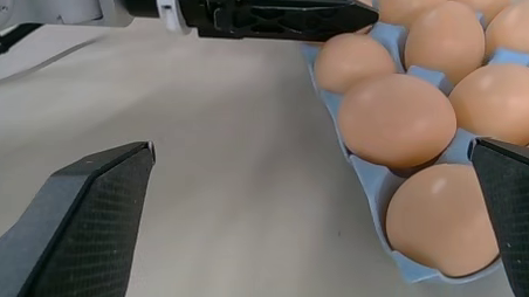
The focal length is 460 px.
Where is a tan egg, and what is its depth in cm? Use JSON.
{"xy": [439, 225], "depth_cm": 15.4}
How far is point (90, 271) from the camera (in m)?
0.070
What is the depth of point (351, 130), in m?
0.194
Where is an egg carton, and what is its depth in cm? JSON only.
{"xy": [382, 182], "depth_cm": 18.4}
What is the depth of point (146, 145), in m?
0.104
